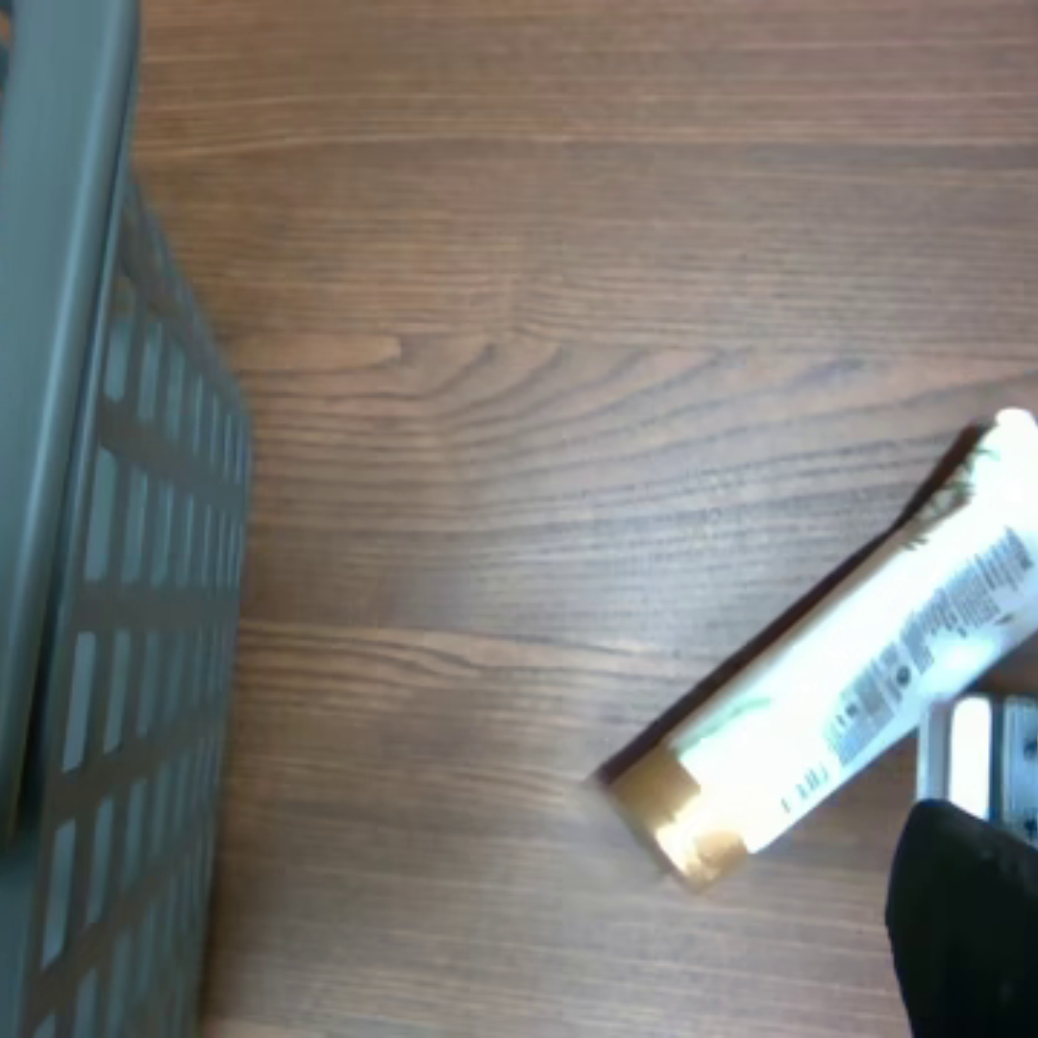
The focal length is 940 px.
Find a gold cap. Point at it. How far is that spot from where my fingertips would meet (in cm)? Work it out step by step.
Where the fingertips would meet: at (373, 854), depth ≈ 9.5 cm
Gold cap: at (670, 808), depth ≈ 31.7 cm
Forward = object depth - fingertip depth = 31.7 - 9.5 = 22.2 cm
Right of the fingertips ≈ 9.9 cm
Down from the fingertips ≈ 6.3 cm
Straight-line distance = sqrt(forward^2 + right^2 + down^2) = sqrt(22.2^2 + 9.9^2 + 6.3^2) = 25.1 cm
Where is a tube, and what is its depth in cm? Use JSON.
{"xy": [1007, 549], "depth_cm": 31.1}
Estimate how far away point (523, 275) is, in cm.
39.1
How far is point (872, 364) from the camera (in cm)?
37.3
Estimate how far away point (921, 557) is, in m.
0.317
